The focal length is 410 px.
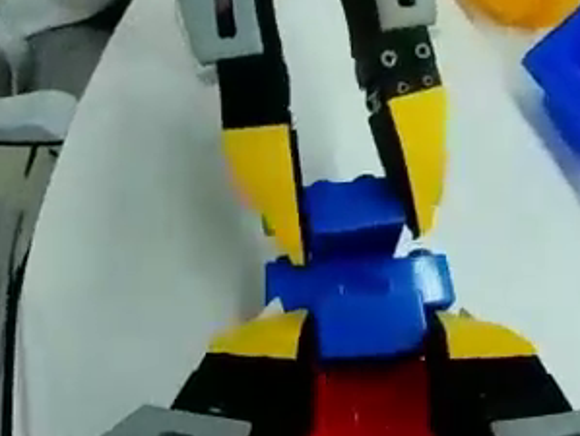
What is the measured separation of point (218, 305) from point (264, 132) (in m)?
0.096

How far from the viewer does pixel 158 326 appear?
179 millimetres

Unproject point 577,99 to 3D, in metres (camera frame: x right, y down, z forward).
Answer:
(0.173, -0.065, 0.197)

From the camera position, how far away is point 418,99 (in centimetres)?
11.8

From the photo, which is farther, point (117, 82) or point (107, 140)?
point (117, 82)

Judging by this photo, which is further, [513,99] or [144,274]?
[513,99]

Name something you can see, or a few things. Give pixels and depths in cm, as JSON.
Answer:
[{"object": "small blue block", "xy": [352, 208], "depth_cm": 13.2}, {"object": "white table", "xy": [138, 218], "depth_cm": 21.0}, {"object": "wide blue block", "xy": [357, 305], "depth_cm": 11.4}, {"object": "red block", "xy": [365, 431], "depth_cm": 9.7}]

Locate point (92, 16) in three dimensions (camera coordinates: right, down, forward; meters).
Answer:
(-0.311, -0.273, 0.508)

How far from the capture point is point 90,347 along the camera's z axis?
6.80 inches

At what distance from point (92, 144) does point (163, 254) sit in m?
0.098

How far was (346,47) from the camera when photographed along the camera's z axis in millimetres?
283

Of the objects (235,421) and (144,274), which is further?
(144,274)

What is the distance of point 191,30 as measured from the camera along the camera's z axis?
0.385 feet

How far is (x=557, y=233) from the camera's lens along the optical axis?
0.190 m

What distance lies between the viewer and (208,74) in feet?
0.890

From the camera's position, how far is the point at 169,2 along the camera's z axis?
1.091 feet

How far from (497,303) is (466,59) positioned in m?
0.195

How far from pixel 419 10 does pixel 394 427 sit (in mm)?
126
